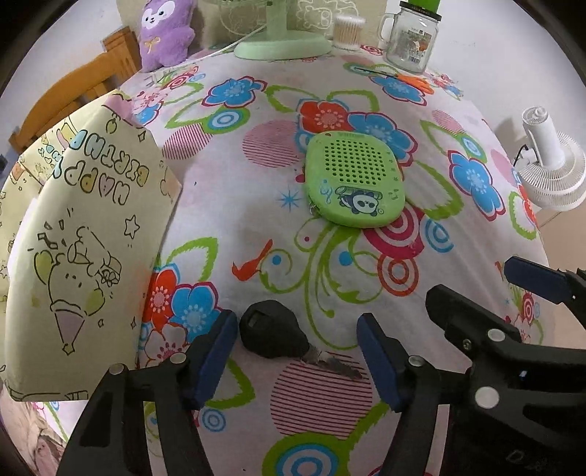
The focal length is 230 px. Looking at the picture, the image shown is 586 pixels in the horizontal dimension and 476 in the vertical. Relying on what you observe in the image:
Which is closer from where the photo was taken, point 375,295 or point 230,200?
point 375,295

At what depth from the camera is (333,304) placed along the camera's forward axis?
126mm

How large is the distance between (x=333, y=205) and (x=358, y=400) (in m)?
0.120

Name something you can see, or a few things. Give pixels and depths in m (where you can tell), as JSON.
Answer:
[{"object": "green panda speaker", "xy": [354, 182], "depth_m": 0.147}, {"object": "purple plush toy", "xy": [164, 31]}, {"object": "glass jar", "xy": [411, 35]}, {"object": "flowered tablecloth", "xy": [227, 204], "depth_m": 0.149}, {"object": "yellow birthday gift bag", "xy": [84, 234]}, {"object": "black car key", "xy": [271, 333], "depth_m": 0.115}]

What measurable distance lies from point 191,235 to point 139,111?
25.4 cm

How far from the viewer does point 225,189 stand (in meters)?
0.154

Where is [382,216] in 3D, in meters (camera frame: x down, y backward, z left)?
(-0.025, -0.138, -0.057)

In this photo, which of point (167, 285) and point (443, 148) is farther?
point (443, 148)

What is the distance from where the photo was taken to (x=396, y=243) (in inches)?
5.49

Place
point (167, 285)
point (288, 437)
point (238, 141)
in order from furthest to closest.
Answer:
1. point (238, 141)
2. point (167, 285)
3. point (288, 437)

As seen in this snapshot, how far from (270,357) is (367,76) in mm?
351

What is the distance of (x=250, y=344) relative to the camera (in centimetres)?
11.4

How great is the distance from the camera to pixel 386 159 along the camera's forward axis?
15.7 cm

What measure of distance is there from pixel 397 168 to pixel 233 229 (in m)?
0.131

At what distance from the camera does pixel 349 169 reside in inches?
5.96

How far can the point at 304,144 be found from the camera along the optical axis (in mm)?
171

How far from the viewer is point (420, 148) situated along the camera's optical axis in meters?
0.175

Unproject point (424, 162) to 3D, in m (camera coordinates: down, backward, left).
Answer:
(-0.085, -0.168, -0.118)
